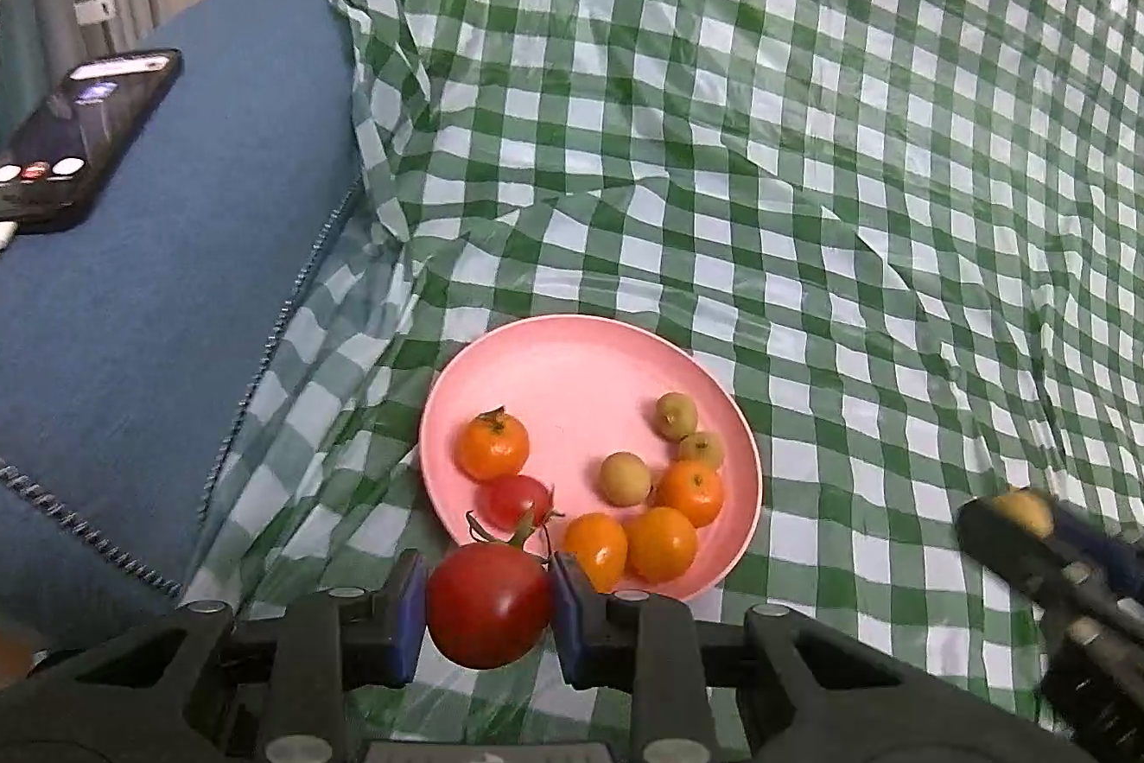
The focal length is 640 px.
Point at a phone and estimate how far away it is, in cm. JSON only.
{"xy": [44, 181], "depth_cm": 22.7}
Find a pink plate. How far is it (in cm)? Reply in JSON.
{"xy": [582, 380], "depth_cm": 40.0}
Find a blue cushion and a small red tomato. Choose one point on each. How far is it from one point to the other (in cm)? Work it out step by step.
Blue cushion: pixel (102, 360), depth ≈ 22.1 cm
Small red tomato: pixel (510, 497), depth ≈ 32.9 cm
Difference across the image ≈ 17.7 cm
Depth difference = 32.9 - 22.1 = 10.8 cm
Distance = sqrt(difference across the image^2 + depth difference^2) = sqrt(17.7^2 + 10.8^2) = 20.7 cm
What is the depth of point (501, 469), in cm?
33.9
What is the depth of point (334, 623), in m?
0.089
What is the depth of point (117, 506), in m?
0.217
